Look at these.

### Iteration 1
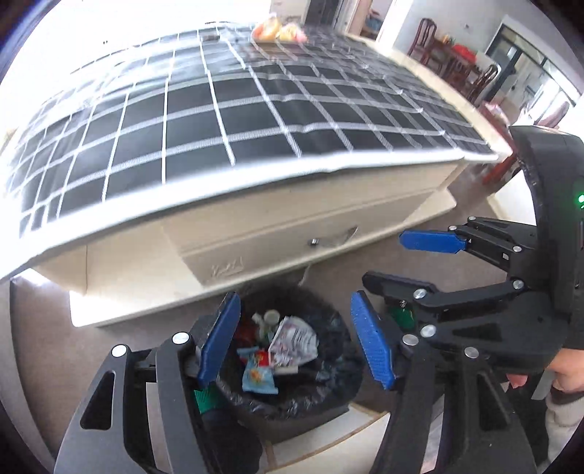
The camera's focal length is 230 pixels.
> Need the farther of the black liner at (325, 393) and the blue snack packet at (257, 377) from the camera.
The blue snack packet is deeper.

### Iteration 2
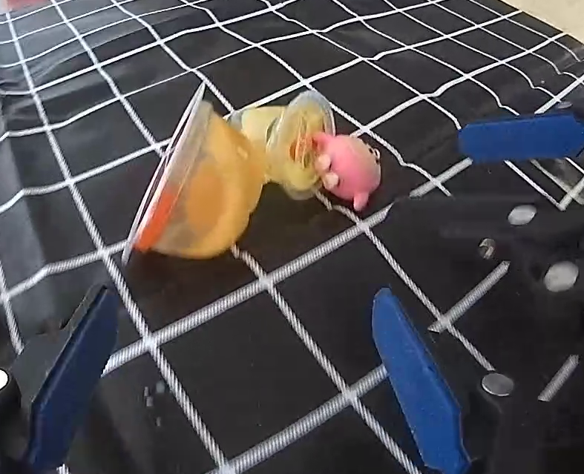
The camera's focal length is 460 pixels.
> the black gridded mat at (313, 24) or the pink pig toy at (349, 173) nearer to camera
It's the pink pig toy.
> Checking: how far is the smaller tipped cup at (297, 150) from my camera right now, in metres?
0.188 m, roughly.
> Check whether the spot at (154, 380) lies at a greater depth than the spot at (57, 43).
No.
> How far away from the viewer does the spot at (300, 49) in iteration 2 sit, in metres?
I'd say 0.285 m.
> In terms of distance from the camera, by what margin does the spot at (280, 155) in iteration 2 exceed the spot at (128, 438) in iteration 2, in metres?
Around 0.052 m, I think.

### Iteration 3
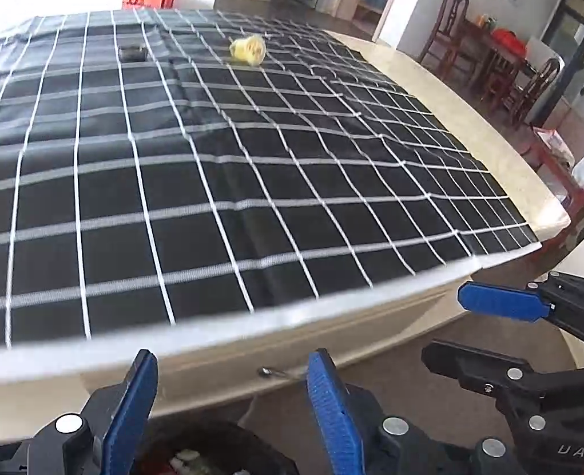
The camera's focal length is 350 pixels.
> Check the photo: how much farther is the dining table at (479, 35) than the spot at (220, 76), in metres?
About 2.495 m further away.
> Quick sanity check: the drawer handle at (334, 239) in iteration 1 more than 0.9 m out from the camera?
No.
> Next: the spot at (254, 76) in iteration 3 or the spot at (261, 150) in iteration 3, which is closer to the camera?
Going with the spot at (261, 150) in iteration 3.
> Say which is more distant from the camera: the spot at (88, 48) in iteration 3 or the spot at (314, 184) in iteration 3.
The more distant is the spot at (88, 48) in iteration 3.
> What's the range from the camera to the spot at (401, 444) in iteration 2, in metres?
Roughly 0.139 m.
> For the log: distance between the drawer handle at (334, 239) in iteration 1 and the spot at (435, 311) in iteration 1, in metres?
Best guess: 0.358 m.
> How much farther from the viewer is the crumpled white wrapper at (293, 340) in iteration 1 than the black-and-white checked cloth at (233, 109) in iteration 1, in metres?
0.281 m more distance.
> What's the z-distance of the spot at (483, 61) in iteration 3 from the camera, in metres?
I'd estimate 3.223 m.
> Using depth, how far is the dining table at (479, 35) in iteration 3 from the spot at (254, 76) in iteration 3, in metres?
Approximately 3.796 m.
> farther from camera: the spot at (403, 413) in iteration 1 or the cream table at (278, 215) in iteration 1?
The cream table at (278, 215) in iteration 1 is the more distant one.
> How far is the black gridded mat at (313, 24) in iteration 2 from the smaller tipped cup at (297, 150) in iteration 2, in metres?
That's roughly 0.171 m.
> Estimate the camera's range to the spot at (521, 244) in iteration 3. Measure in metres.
Depth: 0.403 m.
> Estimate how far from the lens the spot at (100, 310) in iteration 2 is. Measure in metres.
It's roughly 0.100 m from the lens.
